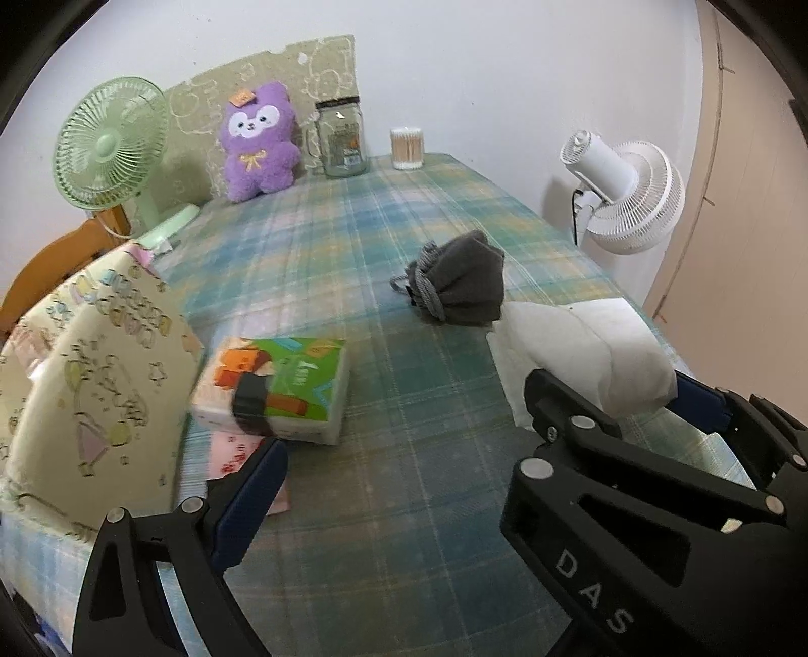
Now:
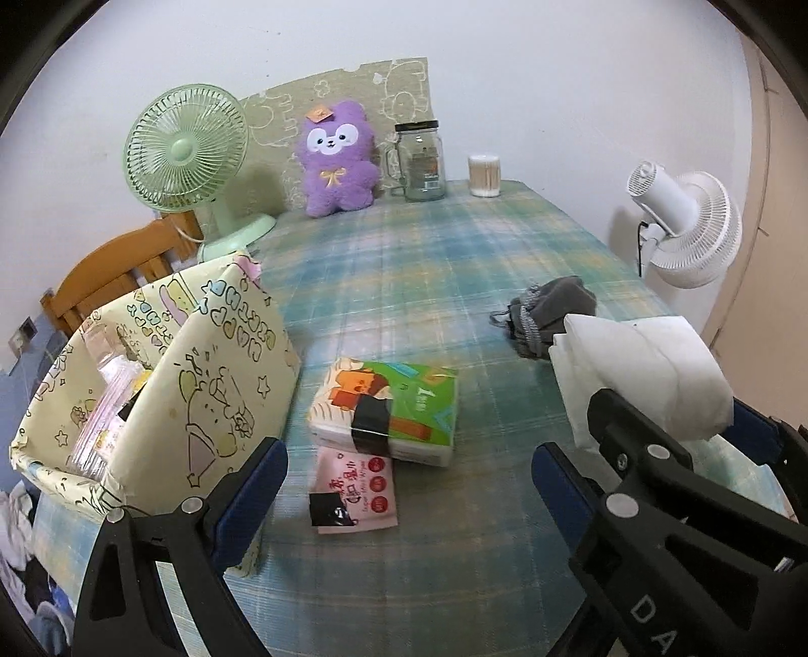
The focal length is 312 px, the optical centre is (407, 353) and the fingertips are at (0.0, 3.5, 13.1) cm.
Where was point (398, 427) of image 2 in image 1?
[276, 404]
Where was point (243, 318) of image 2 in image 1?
[132, 305]
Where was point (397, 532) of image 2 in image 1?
[291, 518]
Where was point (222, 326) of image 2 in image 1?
[109, 314]
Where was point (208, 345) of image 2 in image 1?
[95, 334]
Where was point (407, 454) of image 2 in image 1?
[289, 432]
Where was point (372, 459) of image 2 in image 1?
[261, 440]
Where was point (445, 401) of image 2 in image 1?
[328, 373]
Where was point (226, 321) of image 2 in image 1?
[114, 309]
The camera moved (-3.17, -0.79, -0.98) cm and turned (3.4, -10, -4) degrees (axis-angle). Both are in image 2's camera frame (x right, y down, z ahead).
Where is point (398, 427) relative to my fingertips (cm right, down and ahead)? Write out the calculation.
Same point in image 1: (276, 404)
Lens distortion: too large to triangulate
Depth ≈ 14.0 cm
Right of the camera = (x - centre x) × depth / focal length = (398 - 407) × 14.0 / 312 = -0.4 cm
Down from the camera = (y - centre y) × depth / focal length = (427 - 353) × 14.0 / 312 = 3.3 cm
Offset = (right, down, depth) - fingertips = (-0.4, 3.3, 14.0) - (0.0, 3.5, 13.1) = (-0.4, -0.2, 0.9) cm
Between the fingers? maybe
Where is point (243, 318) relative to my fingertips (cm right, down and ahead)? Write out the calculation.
Same point in image 1: (132, 305)
Lens distortion: too large to triangulate
Depth ≈ 14.6 cm
Right of the camera ≈ -8.6 cm
Down from the camera ≈ -1.9 cm
Offset = (right, down, depth) - fingertips = (-8.6, -1.9, 14.6) - (0.0, 3.5, 13.1) = (-8.6, -5.4, 1.5) cm
Between the fingers? no
